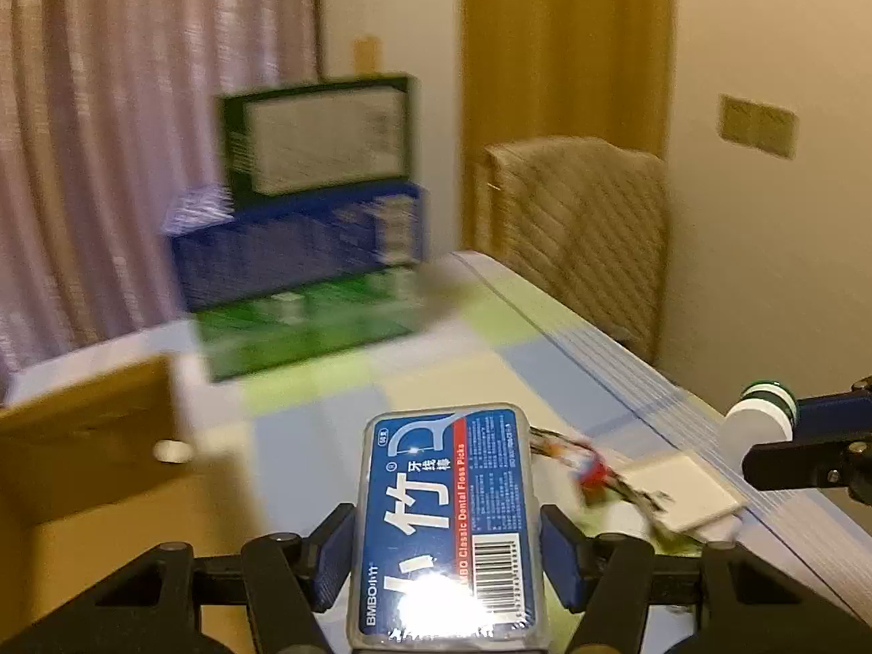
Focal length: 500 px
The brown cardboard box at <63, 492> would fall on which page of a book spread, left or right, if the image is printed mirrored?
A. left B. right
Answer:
B
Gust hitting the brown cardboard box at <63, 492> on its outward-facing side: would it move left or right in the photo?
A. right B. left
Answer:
A
